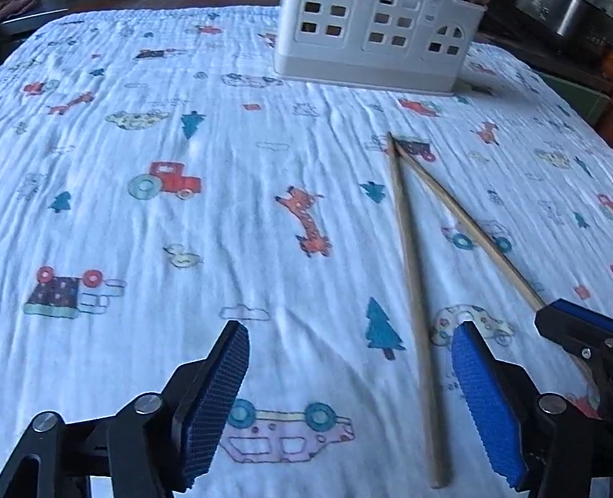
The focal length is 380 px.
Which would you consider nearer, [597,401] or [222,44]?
[597,401]

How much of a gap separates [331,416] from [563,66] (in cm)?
101.6

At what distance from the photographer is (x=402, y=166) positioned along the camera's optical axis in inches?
10.10

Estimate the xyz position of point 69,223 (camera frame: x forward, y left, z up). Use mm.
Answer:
(188, 136, 13)

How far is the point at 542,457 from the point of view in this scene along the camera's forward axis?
0.059 metres

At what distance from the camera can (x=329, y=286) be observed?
0.188 meters

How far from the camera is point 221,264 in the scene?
0.188m

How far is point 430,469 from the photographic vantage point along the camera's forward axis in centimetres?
13.3

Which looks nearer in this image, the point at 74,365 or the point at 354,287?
the point at 74,365

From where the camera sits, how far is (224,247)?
0.639 feet

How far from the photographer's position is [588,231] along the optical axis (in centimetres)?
24.9

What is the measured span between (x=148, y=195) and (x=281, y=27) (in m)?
0.197

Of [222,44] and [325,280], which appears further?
[222,44]

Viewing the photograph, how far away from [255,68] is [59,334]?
0.287 meters

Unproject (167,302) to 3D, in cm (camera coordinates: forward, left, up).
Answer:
(17.0, 6.5, -2.5)

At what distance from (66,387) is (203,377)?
9.8cm

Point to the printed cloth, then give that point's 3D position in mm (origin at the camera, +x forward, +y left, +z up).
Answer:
[99, 214], at (195, 119, 18)

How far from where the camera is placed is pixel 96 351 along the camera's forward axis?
0.148 m
